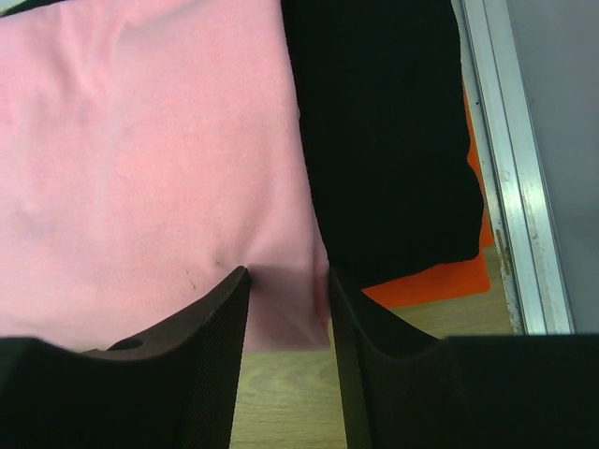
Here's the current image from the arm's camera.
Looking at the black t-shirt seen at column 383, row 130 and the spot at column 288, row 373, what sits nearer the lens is the black t-shirt seen at column 383, row 130.
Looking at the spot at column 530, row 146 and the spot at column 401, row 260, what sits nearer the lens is the spot at column 401, row 260.
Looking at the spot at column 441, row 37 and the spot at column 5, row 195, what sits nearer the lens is the spot at column 441, row 37.
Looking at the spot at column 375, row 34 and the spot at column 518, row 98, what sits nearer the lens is the spot at column 375, row 34.
